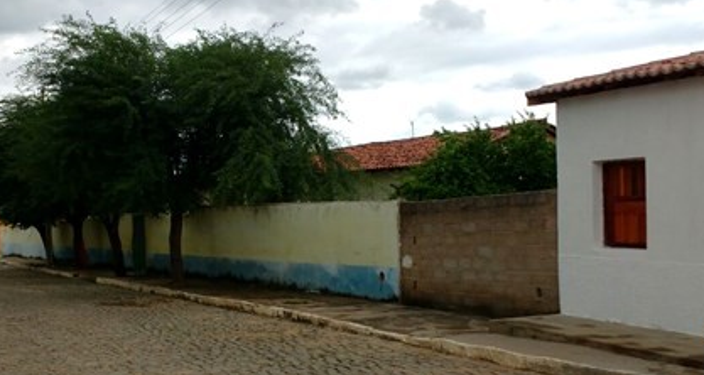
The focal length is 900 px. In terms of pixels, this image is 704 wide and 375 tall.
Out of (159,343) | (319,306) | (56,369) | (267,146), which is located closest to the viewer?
(56,369)

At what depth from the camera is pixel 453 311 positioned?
48.9 feet

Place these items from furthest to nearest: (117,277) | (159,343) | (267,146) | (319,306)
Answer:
(117,277), (267,146), (319,306), (159,343)

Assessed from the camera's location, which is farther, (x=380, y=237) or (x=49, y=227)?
(x=49, y=227)

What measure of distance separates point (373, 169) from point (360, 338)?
50.4ft

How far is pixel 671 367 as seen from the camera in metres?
8.97

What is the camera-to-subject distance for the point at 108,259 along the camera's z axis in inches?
1458

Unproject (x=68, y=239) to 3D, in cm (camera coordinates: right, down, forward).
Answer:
(-1431, 260, 4513)

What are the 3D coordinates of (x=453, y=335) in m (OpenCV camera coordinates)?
(1.32, 1.94, 11.98)

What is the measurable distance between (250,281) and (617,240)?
1224 centimetres

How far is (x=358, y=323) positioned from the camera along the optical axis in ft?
45.0

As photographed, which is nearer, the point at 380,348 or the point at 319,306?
the point at 380,348

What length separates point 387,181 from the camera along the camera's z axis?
27.7 meters

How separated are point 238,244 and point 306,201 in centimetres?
303

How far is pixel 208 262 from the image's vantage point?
24960mm

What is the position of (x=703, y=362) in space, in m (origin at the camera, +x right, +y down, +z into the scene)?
(3.41, 1.70, 9.00)

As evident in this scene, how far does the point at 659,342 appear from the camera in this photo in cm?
1024

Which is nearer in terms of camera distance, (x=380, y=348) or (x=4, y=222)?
(x=380, y=348)

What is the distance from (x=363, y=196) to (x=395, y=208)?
8547 mm

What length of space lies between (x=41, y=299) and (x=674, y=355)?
50.7ft

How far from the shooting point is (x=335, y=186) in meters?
21.5

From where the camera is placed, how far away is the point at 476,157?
17984 millimetres

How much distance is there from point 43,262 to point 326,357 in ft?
122
